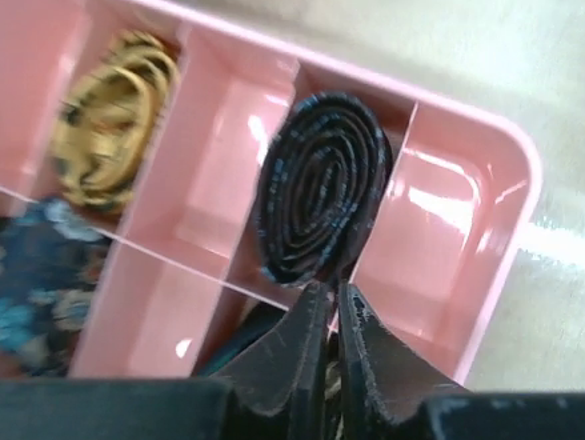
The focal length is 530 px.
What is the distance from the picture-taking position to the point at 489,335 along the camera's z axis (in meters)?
0.302

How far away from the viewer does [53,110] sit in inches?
14.08

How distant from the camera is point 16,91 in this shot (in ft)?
1.095

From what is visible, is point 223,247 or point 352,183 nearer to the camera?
point 352,183

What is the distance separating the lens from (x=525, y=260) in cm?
29.9

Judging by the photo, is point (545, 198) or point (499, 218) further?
point (545, 198)

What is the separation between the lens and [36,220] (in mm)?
269

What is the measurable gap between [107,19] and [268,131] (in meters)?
0.107

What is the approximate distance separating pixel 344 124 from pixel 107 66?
0.128 meters

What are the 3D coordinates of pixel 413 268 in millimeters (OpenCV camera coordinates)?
(73, 29, 309)

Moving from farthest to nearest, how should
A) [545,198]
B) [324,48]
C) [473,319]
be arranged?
[324,48]
[545,198]
[473,319]

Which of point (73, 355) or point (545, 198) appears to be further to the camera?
point (545, 198)

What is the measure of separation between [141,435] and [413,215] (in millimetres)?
283

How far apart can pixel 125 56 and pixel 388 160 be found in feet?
0.512

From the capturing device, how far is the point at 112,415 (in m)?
0.037

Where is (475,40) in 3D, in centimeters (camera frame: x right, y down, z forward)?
(11.0, -10.8, 30.8)

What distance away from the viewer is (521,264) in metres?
0.299

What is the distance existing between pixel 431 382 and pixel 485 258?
0.194 meters

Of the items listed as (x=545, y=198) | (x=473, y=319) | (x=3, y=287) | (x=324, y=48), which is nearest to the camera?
(x=473, y=319)

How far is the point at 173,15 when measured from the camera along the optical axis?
0.844ft

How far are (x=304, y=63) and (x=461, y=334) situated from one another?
0.147 m

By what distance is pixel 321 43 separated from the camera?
327 millimetres

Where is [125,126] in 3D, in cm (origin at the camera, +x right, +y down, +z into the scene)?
(-8.7, -4.9, 28.5)
